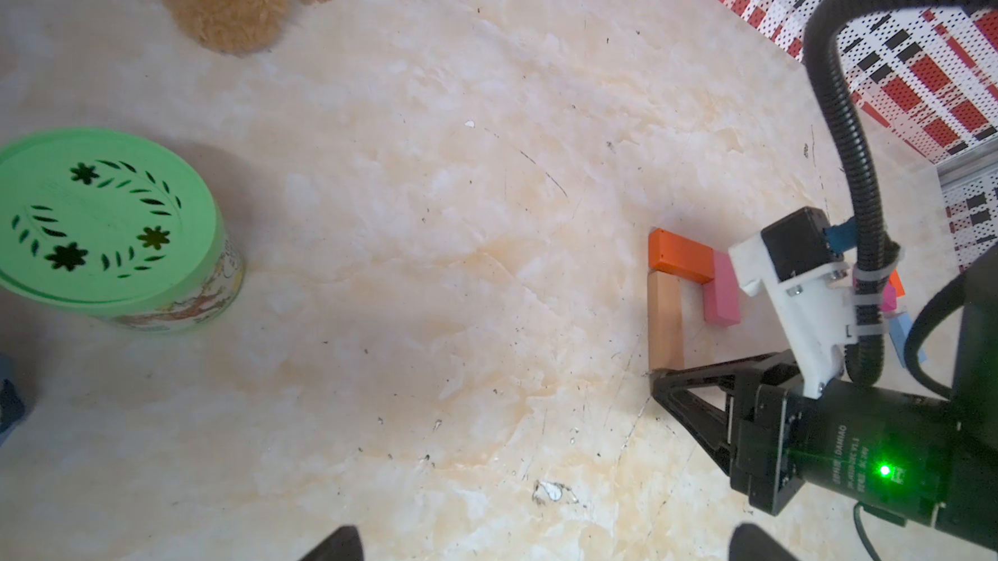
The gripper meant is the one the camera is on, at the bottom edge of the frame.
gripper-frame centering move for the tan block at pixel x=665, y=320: 3.8 in to the right and 1.5 in down.
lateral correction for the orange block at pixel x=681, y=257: Right.
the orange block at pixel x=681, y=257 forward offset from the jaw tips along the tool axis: 9.9 in.
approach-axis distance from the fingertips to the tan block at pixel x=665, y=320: 8.2 in.
